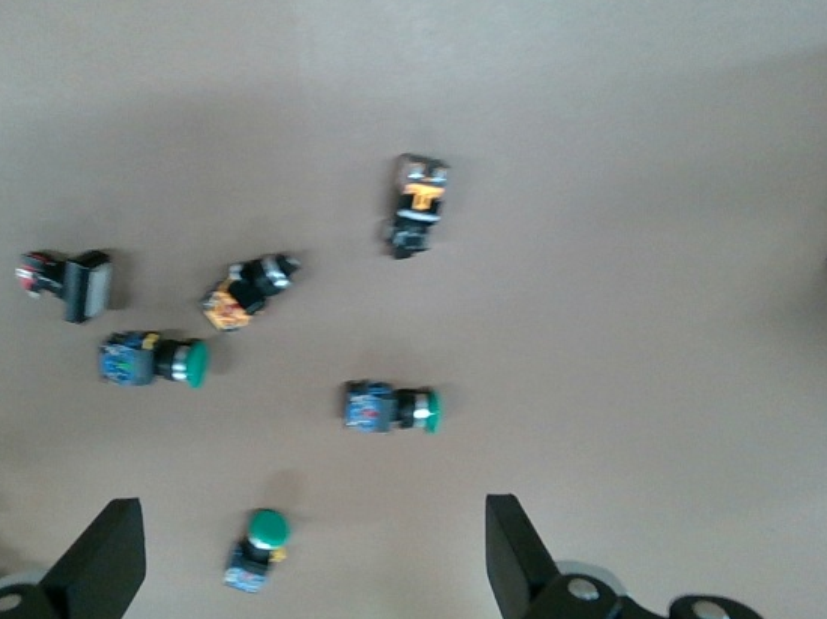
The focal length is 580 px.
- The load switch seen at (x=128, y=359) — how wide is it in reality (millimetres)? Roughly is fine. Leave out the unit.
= 38
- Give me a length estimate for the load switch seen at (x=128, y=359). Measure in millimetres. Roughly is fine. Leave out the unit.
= 83
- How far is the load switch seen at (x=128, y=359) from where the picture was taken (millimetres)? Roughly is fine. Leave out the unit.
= 455
